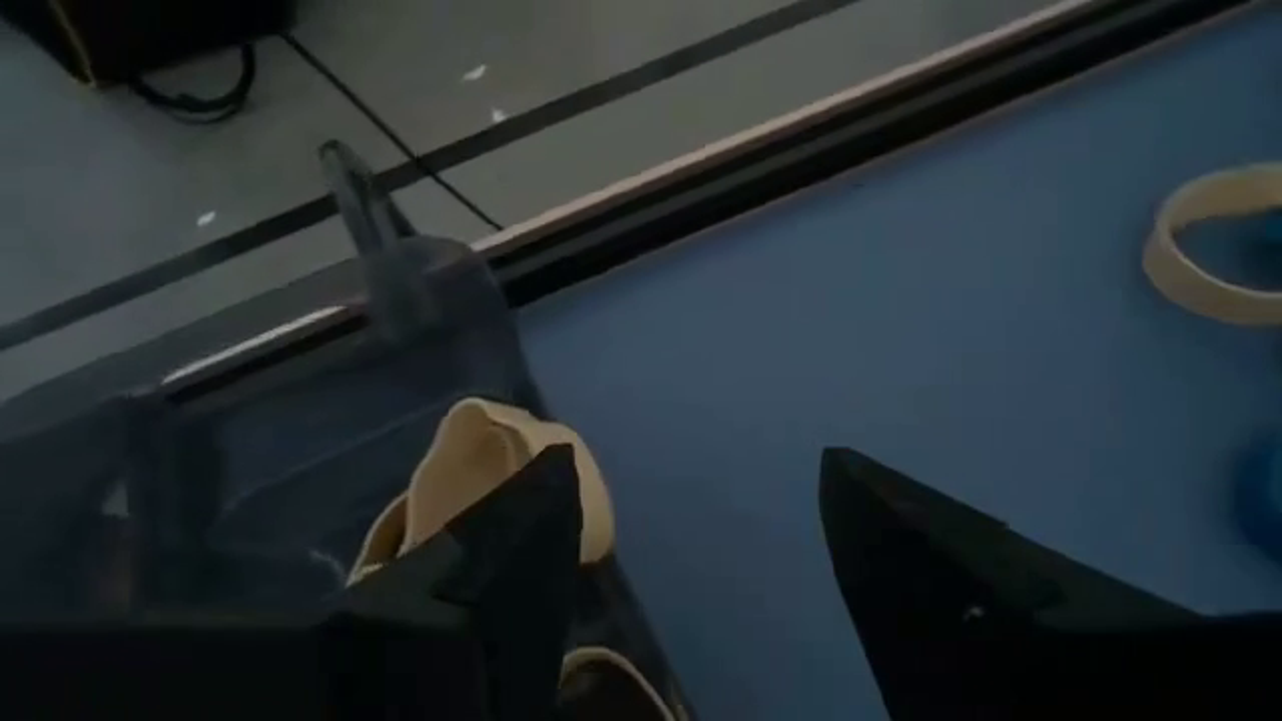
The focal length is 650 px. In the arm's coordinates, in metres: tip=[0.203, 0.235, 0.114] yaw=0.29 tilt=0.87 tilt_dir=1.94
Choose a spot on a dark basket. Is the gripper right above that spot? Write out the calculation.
Dark basket: pixel (261, 401)
Where the gripper would land: (712, 601)
Gap right in the picture ≈ -0.170 m
Gap up in the picture ≈ 0.075 m
Picture right, in the arm's axes = (cos(yaw), sin(yaw)) = (cos(0.29), sin(0.29)) = (0.958, 0.286)
Picture up, in the arm's axes = (-sin(yaw), cos(yaw)) = (-0.286, 0.958)
Move = gap right × picture right + gap up × picture up = -0.170 × (0.958, 0.286) + 0.075 × (-0.286, 0.958) = (-0.184, 0.023) m
Goal = tip + move = (0.203, 0.235) + (-0.184, 0.023) = (0.019, 0.258) m
Distance to move = √((-0.184)² + 0.023²) = 0.185 m
Lined up (within 0.02 m)? 0.185 ≥ 0.02, so no
